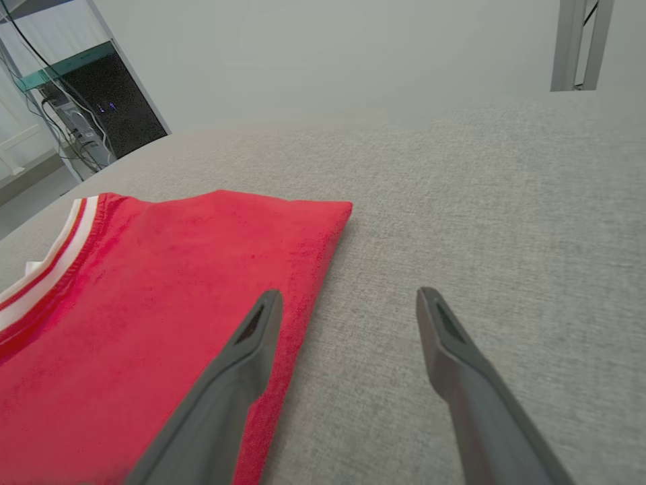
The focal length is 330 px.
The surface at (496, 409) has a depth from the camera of 6 cm.
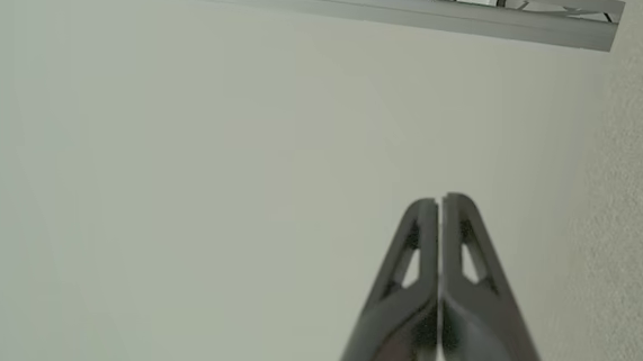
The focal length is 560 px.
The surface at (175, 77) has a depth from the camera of 76 cm.
